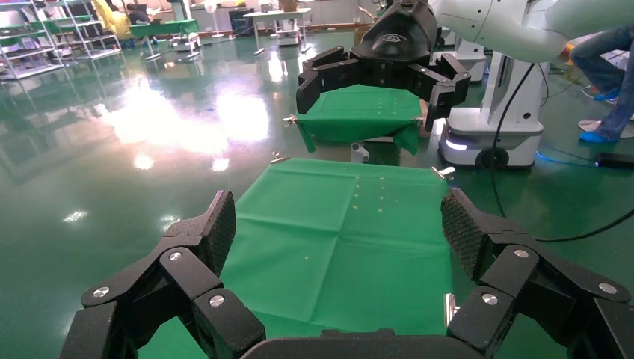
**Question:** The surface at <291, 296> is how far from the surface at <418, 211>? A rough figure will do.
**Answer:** I'd say 444 mm.

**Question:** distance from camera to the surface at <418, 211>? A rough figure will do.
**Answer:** I'd estimate 922 mm.

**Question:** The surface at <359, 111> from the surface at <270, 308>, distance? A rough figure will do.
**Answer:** Estimated: 1157 mm.

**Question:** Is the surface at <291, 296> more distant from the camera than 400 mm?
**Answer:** Yes.

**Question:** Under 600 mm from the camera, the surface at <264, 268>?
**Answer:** No.

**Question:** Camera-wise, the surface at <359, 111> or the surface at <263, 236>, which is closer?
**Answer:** Looks like the surface at <263, 236>.

